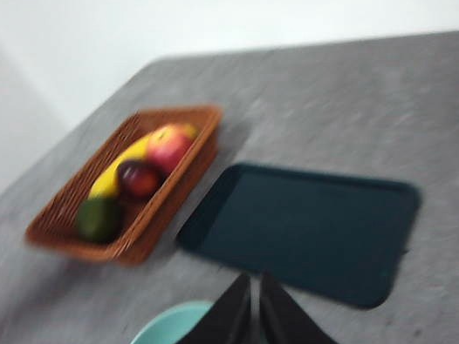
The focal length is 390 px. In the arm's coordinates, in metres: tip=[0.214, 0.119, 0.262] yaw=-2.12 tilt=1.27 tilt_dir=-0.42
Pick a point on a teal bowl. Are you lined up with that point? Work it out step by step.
Teal bowl: at (149, 343)
Where the gripper would land if it went straight down: below the image
Offset right in the image ≈ -0.172 m
Offset up in the image ≈ 0.109 m
Image right, in the arm's axes = (cos(yaw), sin(yaw)) = (cos(-2.12), sin(-2.12)) = (-0.522, -0.853)
Image up, in the arm's axes = (-sin(yaw), cos(yaw)) = (0.853, -0.522)
Move = offset right · image right + offset up · image up = -0.172 · (-0.522, -0.853) + 0.109 · (0.853, -0.522) = (0.183, 0.090) m
Goal = tip + move = (0.214, 0.119) + (0.183, 0.090) = (0.397, 0.209) m
Length of the move = √(0.183² + 0.090²) = 0.204 m
Lined up (within 0.02 m)? 0.204 ≥ 0.02, so no
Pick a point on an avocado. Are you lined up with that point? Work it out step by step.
Avocado: at (99, 217)
Where the gripper would land if it went straight down: below the image
Offset right in the image ≈ -0.278 m
Offset up in the image ≈ 0.293 m
Image right, in the arm's axes = (cos(yaw), sin(yaw)) = (cos(-2.12), sin(-2.12)) = (-0.522, -0.853)
Image up, in the arm's axes = (-sin(yaw), cos(yaw)) = (0.853, -0.522)
Move = offset right · image right + offset up · image up = -0.278 · (-0.522, -0.853) + 0.293 · (0.853, -0.522) = (0.395, 0.084) m
Goal = tip + move = (0.214, 0.119) + (0.395, 0.084) = (0.609, 0.203) m
Length of the move = √(0.395² + 0.084²) = 0.404 m
Lined up (within 0.02 m)? 0.404 ≥ 0.02, so no
